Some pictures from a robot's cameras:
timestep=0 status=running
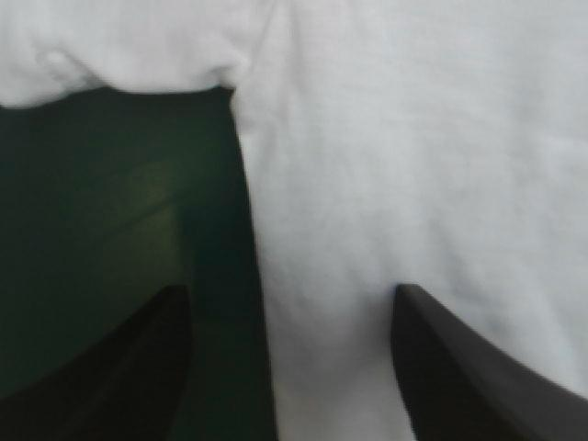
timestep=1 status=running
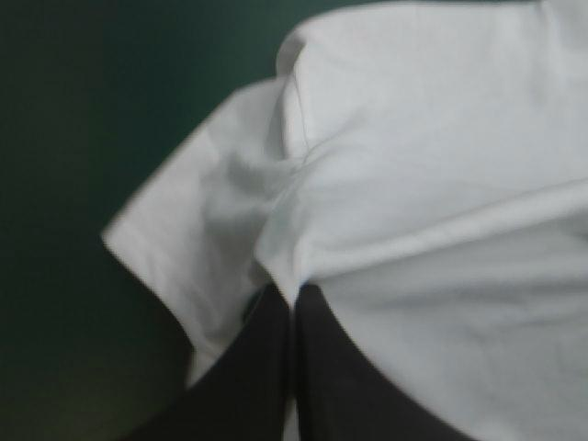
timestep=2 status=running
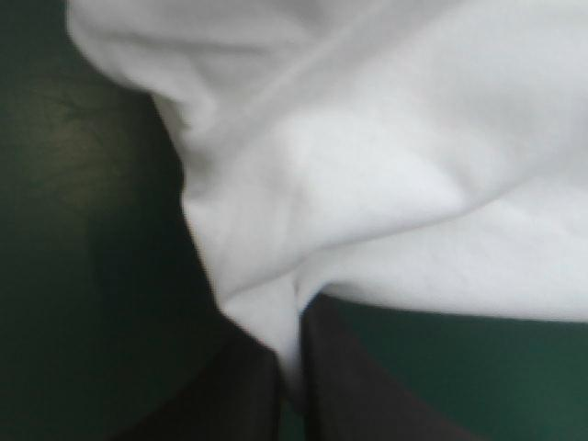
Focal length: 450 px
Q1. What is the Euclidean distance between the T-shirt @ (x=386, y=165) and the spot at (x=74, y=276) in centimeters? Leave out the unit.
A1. 7.9

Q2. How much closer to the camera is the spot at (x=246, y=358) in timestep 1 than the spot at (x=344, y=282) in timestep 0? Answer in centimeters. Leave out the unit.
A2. 4.5

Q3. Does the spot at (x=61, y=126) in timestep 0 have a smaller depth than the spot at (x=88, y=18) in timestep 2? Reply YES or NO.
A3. NO.

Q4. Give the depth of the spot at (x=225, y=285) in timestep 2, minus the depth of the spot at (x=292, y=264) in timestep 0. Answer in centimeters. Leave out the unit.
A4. -2.5

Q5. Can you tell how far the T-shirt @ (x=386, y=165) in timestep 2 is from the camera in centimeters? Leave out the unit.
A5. 10.5

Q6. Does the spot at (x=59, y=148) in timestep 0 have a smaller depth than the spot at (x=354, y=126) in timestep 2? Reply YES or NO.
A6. NO.

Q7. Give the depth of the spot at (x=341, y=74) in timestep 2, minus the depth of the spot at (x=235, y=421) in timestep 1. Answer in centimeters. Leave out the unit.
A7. 4.0

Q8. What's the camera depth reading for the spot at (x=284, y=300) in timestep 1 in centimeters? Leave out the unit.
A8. 10.5

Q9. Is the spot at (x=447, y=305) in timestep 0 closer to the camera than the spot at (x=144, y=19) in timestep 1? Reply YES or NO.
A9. YES.

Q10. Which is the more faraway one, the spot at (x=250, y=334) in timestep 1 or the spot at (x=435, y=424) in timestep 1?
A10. spot at (x=250, y=334) in timestep 1

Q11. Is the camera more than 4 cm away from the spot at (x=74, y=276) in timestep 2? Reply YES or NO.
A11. YES.

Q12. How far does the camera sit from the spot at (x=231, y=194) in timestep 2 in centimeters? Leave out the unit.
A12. 10.3

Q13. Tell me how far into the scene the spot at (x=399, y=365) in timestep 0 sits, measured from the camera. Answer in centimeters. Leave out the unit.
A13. 11.3

